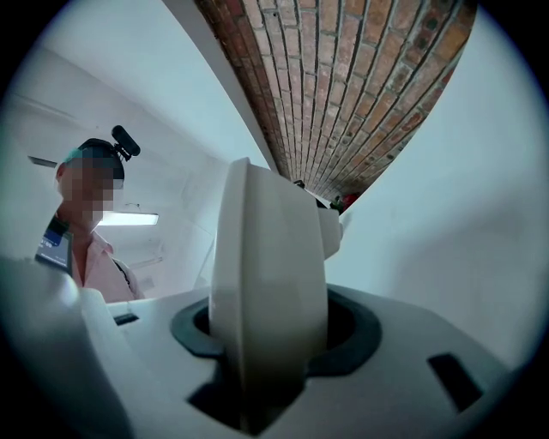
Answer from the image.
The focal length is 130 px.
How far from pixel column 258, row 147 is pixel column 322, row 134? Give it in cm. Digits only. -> 51.5
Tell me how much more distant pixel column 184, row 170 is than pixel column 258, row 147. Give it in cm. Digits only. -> 119.1
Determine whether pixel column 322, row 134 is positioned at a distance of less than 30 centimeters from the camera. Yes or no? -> No.
